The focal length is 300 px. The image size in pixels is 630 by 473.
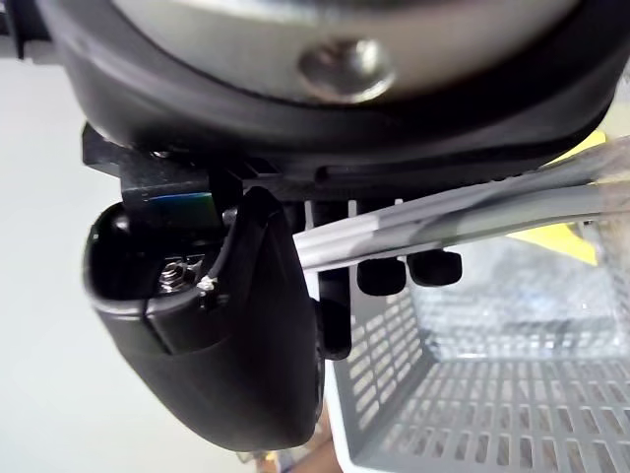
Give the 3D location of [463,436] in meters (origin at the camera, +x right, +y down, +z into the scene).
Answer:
(0.108, 0.150, 0.227)

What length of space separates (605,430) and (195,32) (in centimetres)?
30.3

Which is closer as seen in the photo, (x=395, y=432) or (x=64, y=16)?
(x=64, y=16)

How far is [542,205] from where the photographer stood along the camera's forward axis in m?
0.085

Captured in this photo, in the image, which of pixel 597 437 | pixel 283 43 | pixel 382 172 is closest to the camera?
pixel 283 43

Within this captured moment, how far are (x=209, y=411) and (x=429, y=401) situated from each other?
0.269 m

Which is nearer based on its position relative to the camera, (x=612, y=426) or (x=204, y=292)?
(x=204, y=292)

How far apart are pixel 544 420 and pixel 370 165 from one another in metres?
0.263

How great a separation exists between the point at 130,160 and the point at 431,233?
0.083 metres

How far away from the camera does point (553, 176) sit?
0.272ft

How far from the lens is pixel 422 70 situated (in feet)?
0.147

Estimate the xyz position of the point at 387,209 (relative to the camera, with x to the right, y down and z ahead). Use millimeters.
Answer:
(22, -11, 101)

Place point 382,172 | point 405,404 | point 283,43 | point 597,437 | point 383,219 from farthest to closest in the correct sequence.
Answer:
point 405,404 > point 597,437 > point 383,219 > point 382,172 > point 283,43

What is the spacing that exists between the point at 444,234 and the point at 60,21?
9.8 cm

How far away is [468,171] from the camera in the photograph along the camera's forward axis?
0.070 metres

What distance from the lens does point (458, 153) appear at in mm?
59

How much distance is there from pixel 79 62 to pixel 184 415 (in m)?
0.068

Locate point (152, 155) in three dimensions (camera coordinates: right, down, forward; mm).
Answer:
(-34, -17, 59)

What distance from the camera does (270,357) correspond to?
6.4 cm

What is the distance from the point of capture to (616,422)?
0.644 ft

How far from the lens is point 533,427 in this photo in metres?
0.214

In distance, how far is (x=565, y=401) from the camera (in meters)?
0.228

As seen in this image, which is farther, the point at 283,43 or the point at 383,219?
the point at 383,219
